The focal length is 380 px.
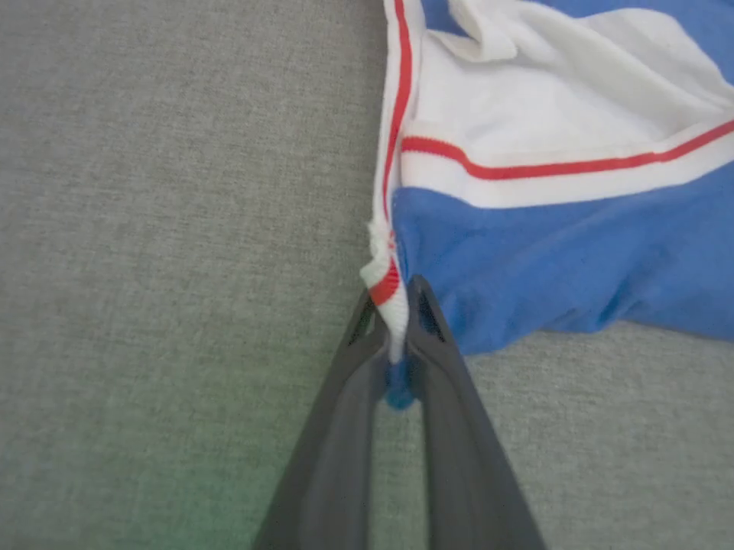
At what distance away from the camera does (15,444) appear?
0.307ft

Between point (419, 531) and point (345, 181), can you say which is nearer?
point (419, 531)

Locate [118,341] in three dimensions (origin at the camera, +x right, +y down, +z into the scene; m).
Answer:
(-0.067, 0.018, 0.104)

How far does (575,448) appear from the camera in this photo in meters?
0.105

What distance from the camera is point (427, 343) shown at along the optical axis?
3.21 inches

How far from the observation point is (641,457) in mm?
107

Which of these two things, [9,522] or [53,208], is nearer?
[9,522]

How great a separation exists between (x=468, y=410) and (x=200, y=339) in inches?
2.95

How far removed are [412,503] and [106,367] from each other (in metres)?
0.088

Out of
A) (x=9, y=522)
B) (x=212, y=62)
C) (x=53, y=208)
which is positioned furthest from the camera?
(x=212, y=62)

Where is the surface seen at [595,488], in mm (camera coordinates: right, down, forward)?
(64, 60, 103)

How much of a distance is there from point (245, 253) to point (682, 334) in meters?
0.148

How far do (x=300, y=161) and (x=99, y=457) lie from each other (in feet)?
0.325

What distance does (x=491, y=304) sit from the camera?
0.111 meters

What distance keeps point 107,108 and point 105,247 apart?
0.171ft

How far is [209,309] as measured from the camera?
0.355 ft

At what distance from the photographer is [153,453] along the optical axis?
96 millimetres

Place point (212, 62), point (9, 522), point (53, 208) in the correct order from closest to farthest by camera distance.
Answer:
point (9, 522) < point (53, 208) < point (212, 62)

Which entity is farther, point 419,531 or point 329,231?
point 329,231

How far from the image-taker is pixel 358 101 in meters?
0.137

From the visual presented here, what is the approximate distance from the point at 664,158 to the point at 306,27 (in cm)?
15.0

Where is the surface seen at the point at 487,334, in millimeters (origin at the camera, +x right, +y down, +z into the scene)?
(36, 18, 112)

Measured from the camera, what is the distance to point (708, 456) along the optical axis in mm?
108
